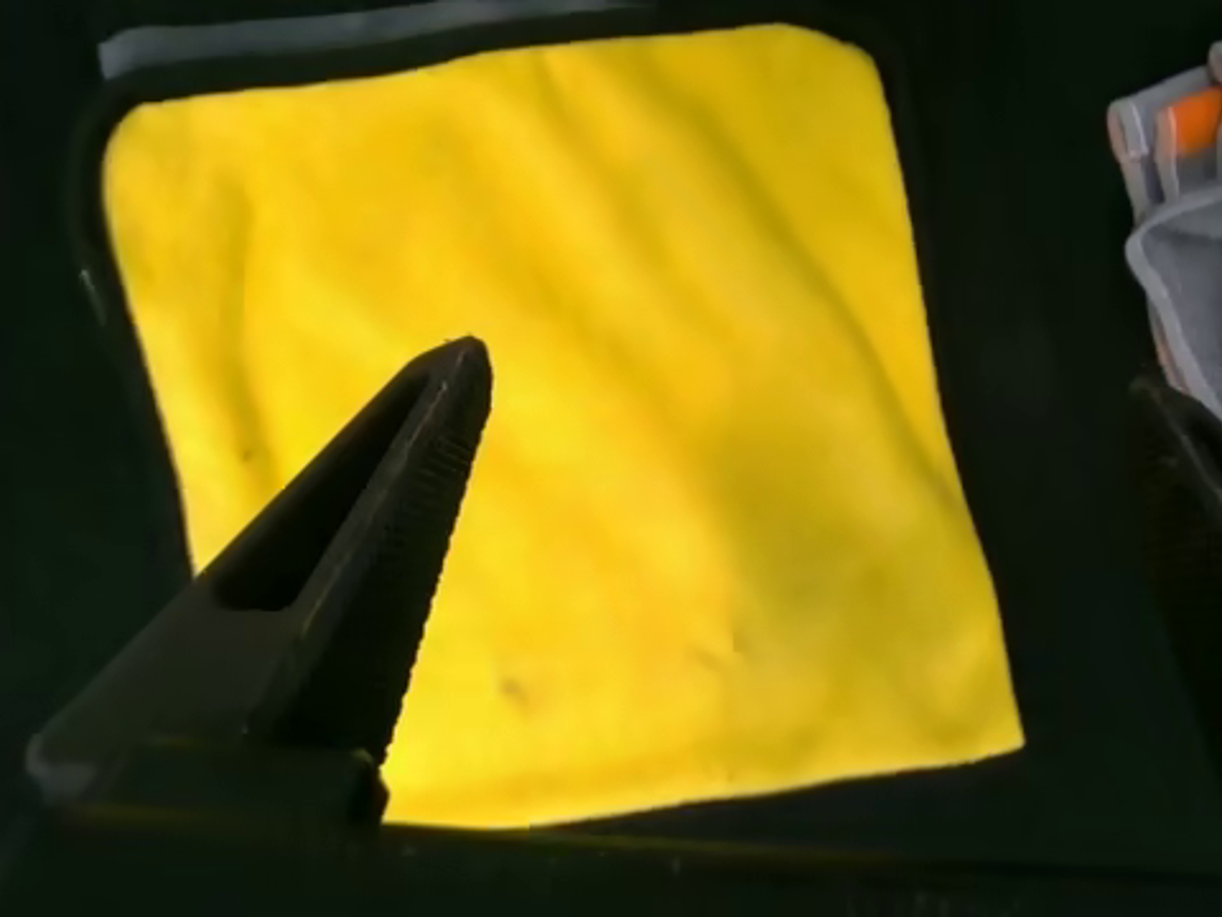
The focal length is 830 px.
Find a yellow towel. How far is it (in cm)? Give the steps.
Position in the image: (617, 205)
Edge pixels: (499, 51), (614, 811)
Apparent size = √((614 − 499)² + (811 − 51)²) = 769 px
Actual size ≈ 26.5 cm
Depth = focal length × actual size / apparent size = 830 × 26.5 / 769 = 28.6 cm
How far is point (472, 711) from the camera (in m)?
0.288
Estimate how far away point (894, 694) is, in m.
0.292
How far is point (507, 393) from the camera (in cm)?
28.4
